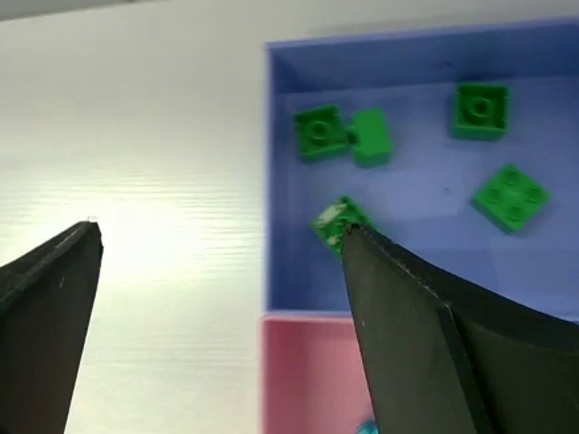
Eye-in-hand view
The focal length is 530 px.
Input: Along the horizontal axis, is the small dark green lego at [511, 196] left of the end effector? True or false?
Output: False.
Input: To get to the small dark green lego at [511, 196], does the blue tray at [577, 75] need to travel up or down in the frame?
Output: down
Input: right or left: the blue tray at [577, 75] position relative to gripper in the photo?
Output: right
